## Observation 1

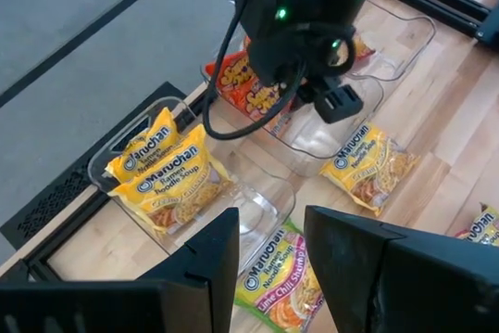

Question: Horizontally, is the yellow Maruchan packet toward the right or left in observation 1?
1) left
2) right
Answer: 1) left

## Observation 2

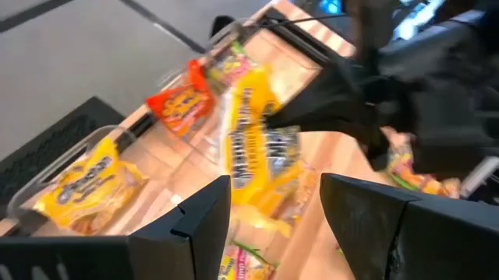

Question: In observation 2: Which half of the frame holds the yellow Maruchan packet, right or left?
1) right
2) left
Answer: 2) left

